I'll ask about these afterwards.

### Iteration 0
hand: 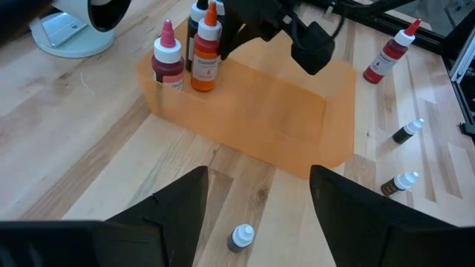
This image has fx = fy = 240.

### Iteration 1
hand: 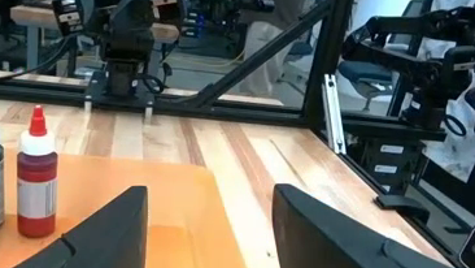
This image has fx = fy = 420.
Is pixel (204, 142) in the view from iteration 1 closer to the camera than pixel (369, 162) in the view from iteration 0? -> No.
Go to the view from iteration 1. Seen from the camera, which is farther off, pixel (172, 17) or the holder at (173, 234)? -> Pixel (172, 17).
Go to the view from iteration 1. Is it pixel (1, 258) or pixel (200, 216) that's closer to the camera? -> Pixel (1, 258).
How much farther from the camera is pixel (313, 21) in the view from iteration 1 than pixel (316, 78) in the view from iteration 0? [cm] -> 36.7 centimetres.
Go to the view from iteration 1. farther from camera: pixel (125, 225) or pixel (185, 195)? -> Pixel (185, 195).
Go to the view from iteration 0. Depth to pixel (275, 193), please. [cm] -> 28.1 centimetres.
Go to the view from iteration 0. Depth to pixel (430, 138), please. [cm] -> 40.2 centimetres.
